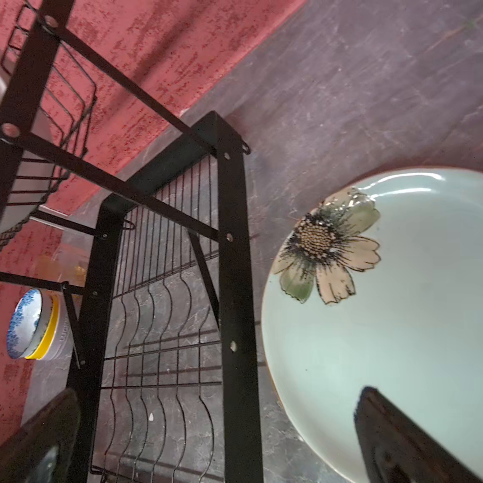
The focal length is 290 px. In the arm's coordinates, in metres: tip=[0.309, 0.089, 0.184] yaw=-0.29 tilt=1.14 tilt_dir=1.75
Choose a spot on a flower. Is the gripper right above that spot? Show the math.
Flower: at (325, 246)
Spot straight below the gripper: (377, 403)
Offset right in the picture ~ -0.005 m
Offset up in the picture ~ 0.112 m
Picture right, in the arm's axes = (cos(yaw), sin(yaw)) = (cos(-0.29), sin(-0.29)) = (0.958, -0.286)
Picture up, in the arm's axes = (-sin(yaw), cos(yaw)) = (0.286, 0.958)
Move = offset right * picture right + offset up * picture up = -0.005 * (0.958, -0.286) + 0.112 * (0.286, 0.958) = (0.027, 0.109) m
Target = tip + move = (0.309, 0.089) + (0.027, 0.109) = (0.336, 0.198) m
Distance to move = sqrt(0.027**2 + 0.109**2) = 0.112 m
Lined up (within 0.02 m)? 0.112 >= 0.02, so no
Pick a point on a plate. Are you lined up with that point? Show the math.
Plate: at (454, 288)
Spot straight below the gripper: (377, 403)
Offset right in the picture ~ 0.066 m
Offset up in the picture ~ 0.062 m
Picture right, in the arm's axes = (cos(yaw), sin(yaw)) = (cos(-0.29), sin(-0.29)) = (0.958, -0.286)
Picture up, in the arm's axes = (-sin(yaw), cos(yaw)) = (0.286, 0.958)
Move = offset right * picture right + offset up * picture up = 0.066 * (0.958, -0.286) + 0.062 * (0.286, 0.958) = (0.081, 0.041) m
Target = tip + move = (0.309, 0.089) + (0.081, 0.041) = (0.390, 0.130) m
Distance to move = sqrt(0.081**2 + 0.041**2) = 0.091 m
Lined up (within 0.02 m)? 0.091 >= 0.02, so no
